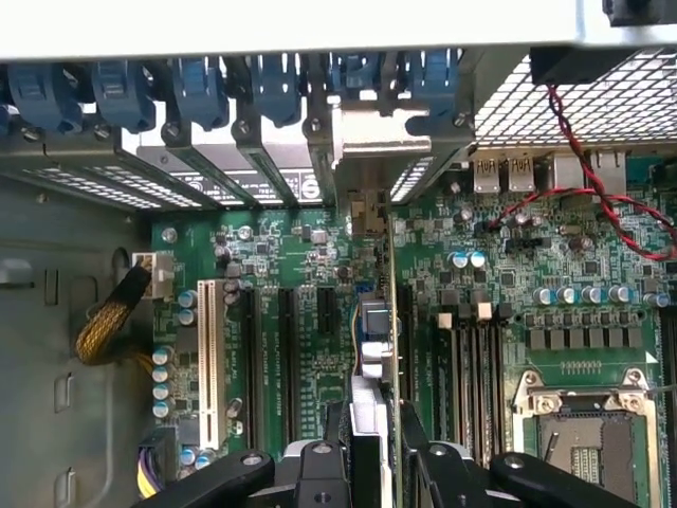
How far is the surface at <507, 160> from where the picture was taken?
about 8.3 inches
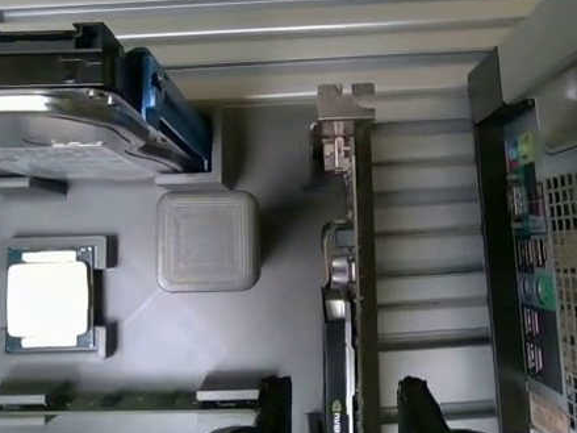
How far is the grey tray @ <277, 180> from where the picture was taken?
about 11.4 inches
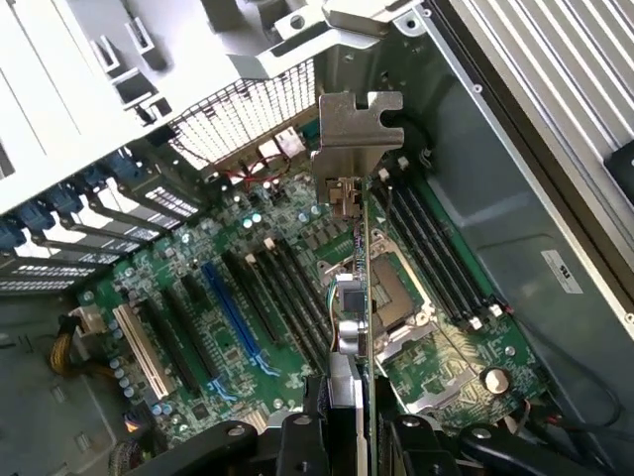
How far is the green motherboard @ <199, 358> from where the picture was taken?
about 13.0 inches
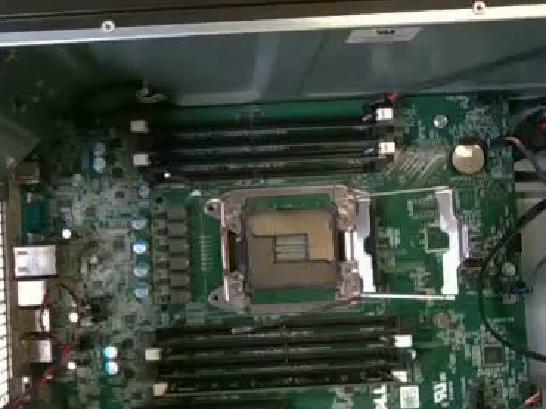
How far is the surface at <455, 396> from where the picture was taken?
about 14.3 inches
